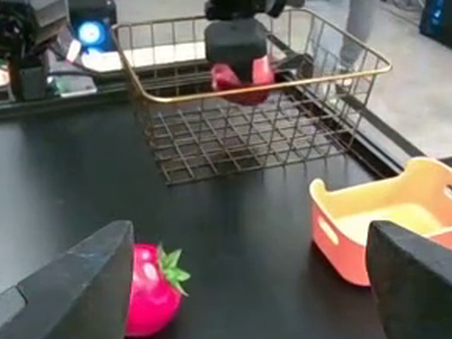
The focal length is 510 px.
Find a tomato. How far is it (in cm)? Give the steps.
Position in the image: (157, 283)
Edge pixels: (154, 333), (162, 250)
Size in the image = √((162 − 154)² + (333 − 250)²) = 83 px
Actual size ≈ 6.1 cm
Depth = focal length × actual size / size in the image = 510 × 6.1 / 83 = 37.5 cm
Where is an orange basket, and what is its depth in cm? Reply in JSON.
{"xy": [424, 199], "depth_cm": 52.3}
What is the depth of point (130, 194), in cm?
55.3
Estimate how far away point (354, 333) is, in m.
0.410
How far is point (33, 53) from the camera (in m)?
0.659
